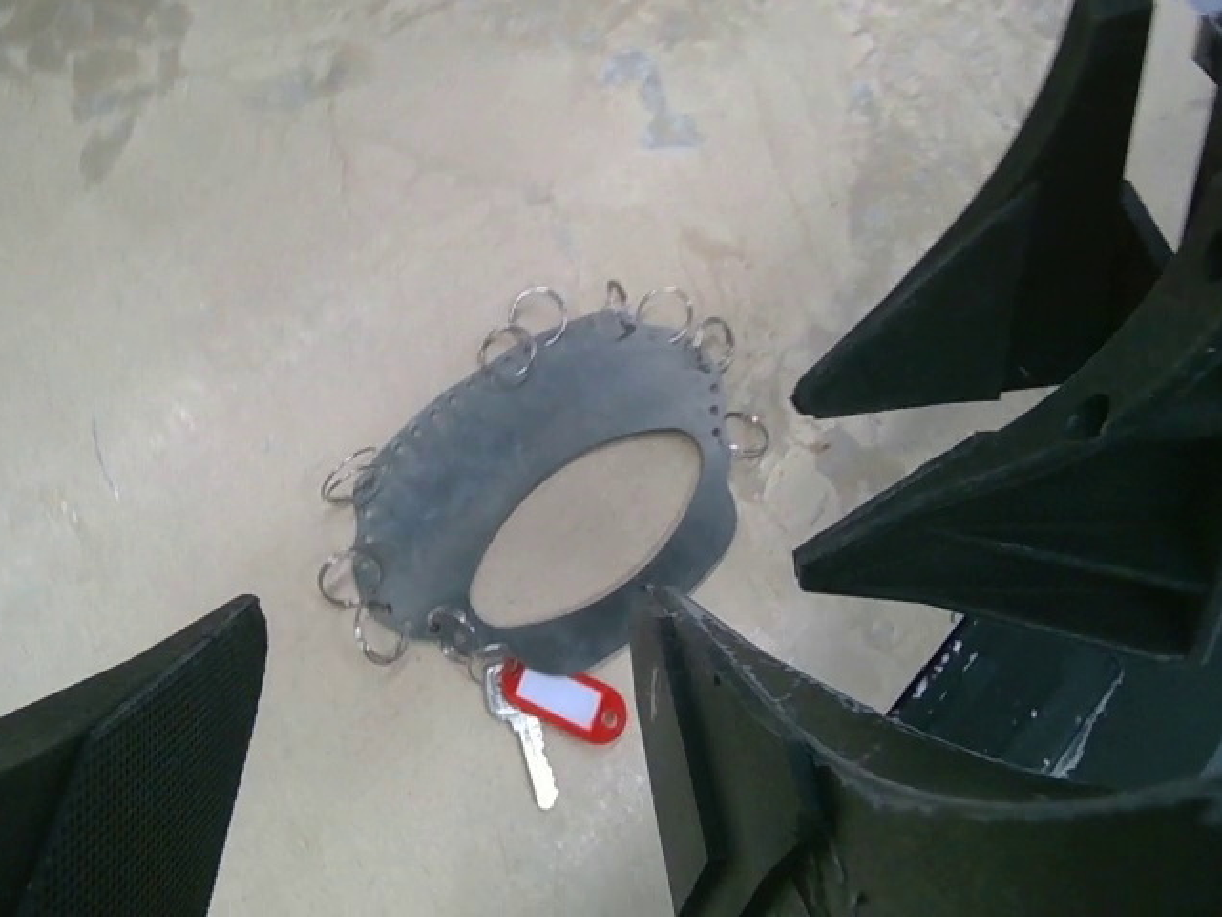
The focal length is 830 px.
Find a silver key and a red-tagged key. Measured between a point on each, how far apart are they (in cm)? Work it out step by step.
Silver key: pixel (527, 726), depth ≈ 29.8 cm
Red-tagged key: pixel (571, 702), depth ≈ 30.1 cm
Difference in the image plane ≈ 1.8 cm
Depth difference = 30.1 - 29.8 = 0.3 cm
Total distance = √(difference in the image plane² + depth difference²) = √(1.8² + 0.3²) = 1.8 cm
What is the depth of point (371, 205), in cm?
34.0
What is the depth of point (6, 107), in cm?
31.8
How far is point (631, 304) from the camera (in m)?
0.35
